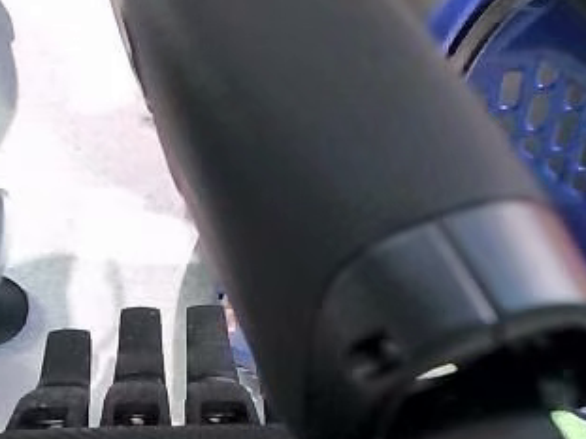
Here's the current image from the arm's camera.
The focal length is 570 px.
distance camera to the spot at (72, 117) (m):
0.52
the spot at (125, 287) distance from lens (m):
0.51
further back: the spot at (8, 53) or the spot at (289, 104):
spot at (8, 53)
